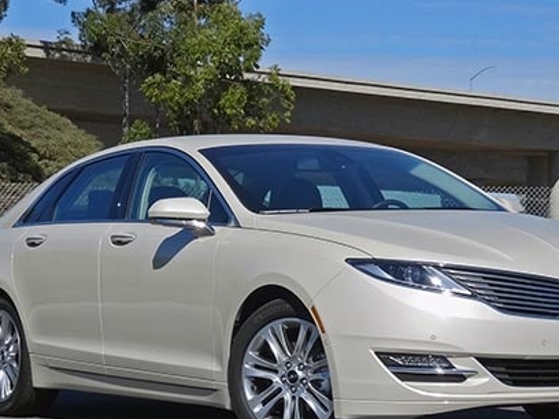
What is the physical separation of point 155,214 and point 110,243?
2.44 ft

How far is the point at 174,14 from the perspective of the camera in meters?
50.2

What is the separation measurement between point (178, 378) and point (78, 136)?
4076 centimetres

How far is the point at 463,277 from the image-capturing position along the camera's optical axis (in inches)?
272

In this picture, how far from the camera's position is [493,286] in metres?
6.91

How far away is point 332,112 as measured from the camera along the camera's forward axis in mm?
56387

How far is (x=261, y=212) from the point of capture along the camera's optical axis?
7.83 metres

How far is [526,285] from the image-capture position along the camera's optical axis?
6939 mm

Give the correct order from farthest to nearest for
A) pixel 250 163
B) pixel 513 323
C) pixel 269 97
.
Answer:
1. pixel 269 97
2. pixel 250 163
3. pixel 513 323

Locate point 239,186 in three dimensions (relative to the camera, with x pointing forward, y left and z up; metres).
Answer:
(8.10, 0.20, 0.11)

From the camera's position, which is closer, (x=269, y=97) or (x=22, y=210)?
(x=22, y=210)

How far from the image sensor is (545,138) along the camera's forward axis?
60905 mm

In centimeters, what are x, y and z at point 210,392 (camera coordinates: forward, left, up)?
(778, 34, -89)

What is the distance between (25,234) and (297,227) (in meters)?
2.51

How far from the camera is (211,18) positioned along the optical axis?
46.6m

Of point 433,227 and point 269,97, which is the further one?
point 269,97

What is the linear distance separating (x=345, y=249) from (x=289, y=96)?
41.6 metres

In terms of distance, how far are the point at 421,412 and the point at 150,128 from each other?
44227 millimetres

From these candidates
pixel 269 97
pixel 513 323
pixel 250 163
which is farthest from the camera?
pixel 269 97

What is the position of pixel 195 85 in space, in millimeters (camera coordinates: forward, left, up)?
(44893, 2361, 3476)

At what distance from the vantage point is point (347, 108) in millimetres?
56685

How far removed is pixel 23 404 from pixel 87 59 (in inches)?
1710

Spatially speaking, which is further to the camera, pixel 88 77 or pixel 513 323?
pixel 88 77
